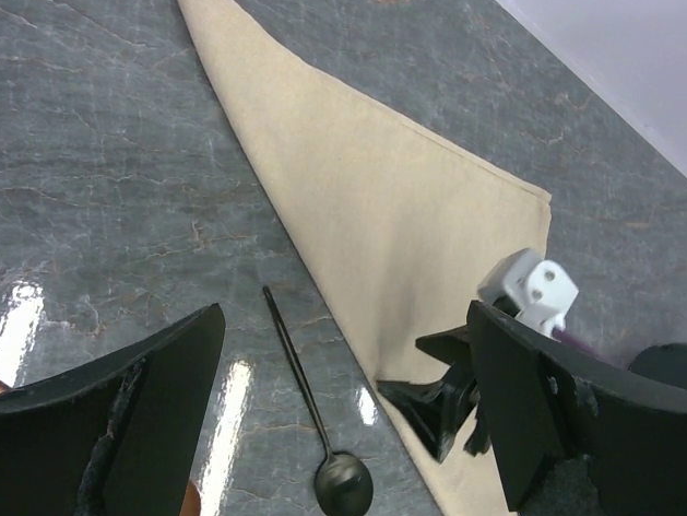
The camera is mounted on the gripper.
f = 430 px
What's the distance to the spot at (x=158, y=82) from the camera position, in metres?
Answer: 0.313 m
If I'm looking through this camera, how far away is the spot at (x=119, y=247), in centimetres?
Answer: 29.4 cm
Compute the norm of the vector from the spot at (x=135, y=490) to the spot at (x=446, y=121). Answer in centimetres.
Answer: 45.0 cm
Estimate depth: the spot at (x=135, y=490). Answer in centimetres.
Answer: 8.8 cm
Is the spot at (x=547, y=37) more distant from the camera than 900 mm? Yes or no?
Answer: no
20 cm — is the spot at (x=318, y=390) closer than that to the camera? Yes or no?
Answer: no
